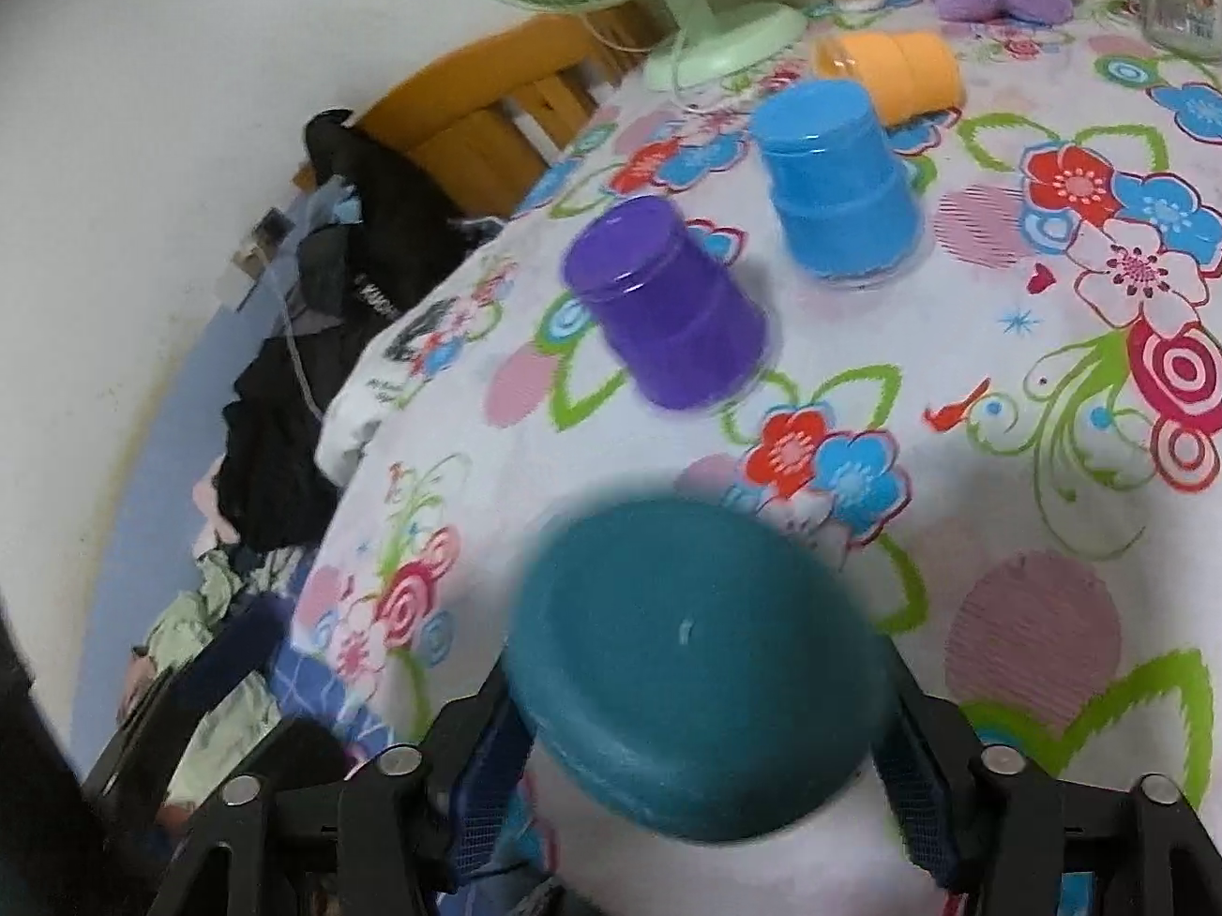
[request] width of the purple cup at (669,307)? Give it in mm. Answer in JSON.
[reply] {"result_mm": 55}
